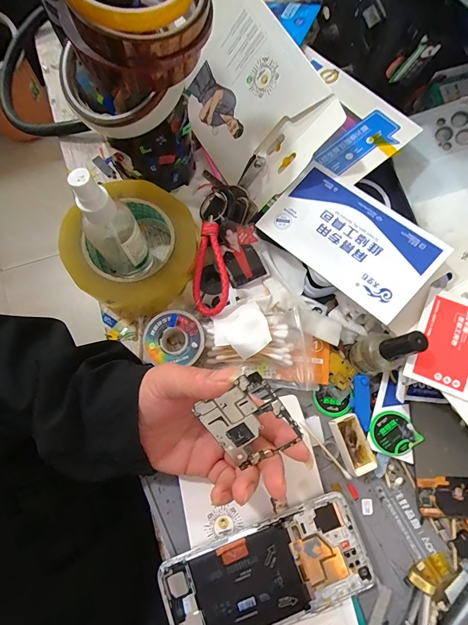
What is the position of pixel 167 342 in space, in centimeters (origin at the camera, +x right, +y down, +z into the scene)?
(-6.6, 2.9, 31.4)

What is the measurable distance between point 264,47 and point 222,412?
12.84 inches

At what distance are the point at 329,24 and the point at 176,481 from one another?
51.4 cm

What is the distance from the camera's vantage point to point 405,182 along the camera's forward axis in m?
0.313

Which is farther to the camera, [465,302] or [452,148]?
[452,148]

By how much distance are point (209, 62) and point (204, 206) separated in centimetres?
15.0

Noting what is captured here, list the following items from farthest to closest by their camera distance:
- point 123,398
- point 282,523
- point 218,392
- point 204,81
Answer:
1. point 204,81
2. point 282,523
3. point 123,398
4. point 218,392

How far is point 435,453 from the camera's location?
280mm

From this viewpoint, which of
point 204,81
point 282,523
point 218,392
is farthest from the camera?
point 204,81

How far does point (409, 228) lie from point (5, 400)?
35.7 centimetres

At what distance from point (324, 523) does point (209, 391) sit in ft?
0.564

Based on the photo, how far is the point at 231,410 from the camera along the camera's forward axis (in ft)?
0.702

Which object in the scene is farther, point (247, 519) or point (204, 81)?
point (204, 81)

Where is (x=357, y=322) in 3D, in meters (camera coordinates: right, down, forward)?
(0.117, 0.010, 0.302)

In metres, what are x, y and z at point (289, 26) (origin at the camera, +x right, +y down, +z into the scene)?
(0.061, -0.315, 0.351)

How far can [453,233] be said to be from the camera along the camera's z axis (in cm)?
28.5

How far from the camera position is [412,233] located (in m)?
0.264

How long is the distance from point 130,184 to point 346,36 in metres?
0.288

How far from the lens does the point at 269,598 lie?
0.821 ft

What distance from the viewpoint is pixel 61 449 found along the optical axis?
23.3 centimetres

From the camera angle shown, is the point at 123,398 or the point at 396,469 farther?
the point at 396,469

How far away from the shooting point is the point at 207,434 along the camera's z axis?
0.855 feet

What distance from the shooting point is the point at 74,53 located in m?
0.287
